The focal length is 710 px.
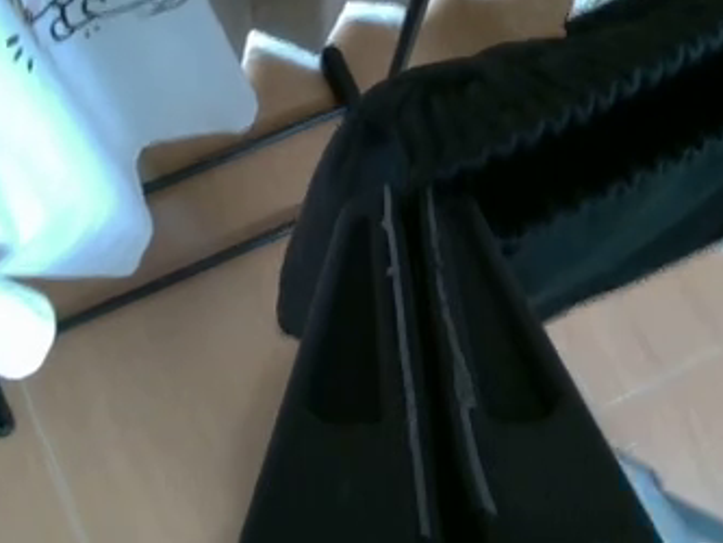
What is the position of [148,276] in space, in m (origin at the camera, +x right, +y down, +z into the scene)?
(-0.364, 0.007, 1.217)

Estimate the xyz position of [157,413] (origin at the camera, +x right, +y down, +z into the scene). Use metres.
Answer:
(-0.337, 0.232, 1.182)

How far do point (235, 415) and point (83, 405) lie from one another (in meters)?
0.25

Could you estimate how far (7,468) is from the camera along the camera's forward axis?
1144 mm

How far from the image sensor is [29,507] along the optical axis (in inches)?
44.79

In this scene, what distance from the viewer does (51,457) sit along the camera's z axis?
1153 millimetres

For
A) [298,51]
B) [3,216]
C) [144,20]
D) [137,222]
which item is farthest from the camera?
[298,51]

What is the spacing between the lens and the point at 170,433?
3.866ft

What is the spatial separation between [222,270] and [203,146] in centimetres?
22.6

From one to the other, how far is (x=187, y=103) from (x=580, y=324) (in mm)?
798

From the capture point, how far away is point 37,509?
44.82 inches

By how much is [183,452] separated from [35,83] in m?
0.79

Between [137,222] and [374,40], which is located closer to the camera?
[137,222]

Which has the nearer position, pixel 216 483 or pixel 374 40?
pixel 216 483

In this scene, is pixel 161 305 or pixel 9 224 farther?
pixel 161 305

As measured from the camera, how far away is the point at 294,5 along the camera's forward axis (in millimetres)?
1160

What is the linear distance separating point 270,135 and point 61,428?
603 mm

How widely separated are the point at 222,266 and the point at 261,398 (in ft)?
0.77

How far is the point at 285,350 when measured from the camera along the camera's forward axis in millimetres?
1223

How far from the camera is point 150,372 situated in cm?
119.2

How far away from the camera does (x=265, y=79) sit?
1.30m

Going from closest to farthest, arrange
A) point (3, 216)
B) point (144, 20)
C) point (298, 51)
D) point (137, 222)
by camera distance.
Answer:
point (3, 216) → point (144, 20) → point (137, 222) → point (298, 51)

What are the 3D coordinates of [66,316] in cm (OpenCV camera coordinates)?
(-49.3, 7.3, 118.6)
